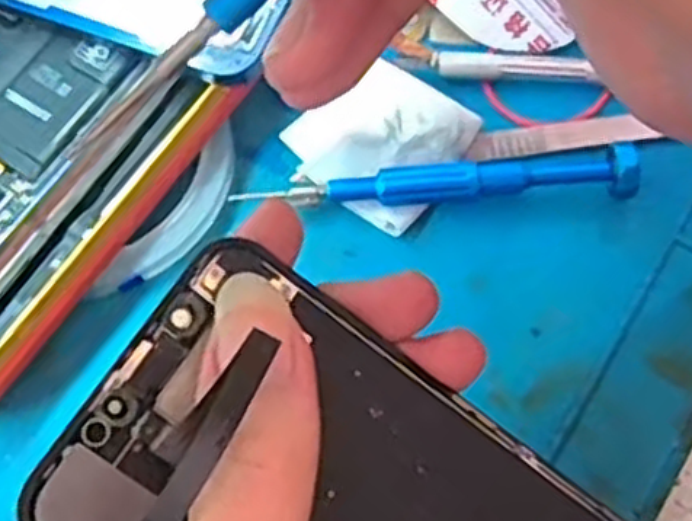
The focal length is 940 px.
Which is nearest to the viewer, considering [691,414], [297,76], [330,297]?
[297,76]

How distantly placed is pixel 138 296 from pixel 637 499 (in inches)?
6.16

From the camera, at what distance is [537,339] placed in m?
0.28

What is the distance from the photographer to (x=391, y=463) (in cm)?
19.0

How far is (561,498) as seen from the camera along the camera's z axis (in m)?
0.20

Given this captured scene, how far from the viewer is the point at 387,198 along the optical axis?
287 mm

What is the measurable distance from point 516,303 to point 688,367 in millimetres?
52

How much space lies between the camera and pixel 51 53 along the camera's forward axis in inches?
11.57

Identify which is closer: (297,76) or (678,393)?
(297,76)

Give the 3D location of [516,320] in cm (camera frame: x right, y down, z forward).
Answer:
(5.1, 1.8, 28.1)

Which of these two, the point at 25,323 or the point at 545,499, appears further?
the point at 25,323

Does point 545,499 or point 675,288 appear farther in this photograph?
point 675,288

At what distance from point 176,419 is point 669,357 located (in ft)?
0.54

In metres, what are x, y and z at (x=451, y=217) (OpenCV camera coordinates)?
(0.033, -0.013, 0.290)

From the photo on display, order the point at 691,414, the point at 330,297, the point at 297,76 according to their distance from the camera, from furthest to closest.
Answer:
the point at 691,414 → the point at 330,297 → the point at 297,76

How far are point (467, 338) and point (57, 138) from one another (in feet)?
0.50

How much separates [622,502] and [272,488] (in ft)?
0.46

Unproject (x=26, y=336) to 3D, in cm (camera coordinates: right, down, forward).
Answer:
(-9.1, 2.2, 27.0)

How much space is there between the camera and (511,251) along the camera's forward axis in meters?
0.29

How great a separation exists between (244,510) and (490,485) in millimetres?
63

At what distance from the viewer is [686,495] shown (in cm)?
26.3

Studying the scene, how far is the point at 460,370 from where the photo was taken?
195 millimetres

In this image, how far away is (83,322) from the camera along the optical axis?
11.14 inches
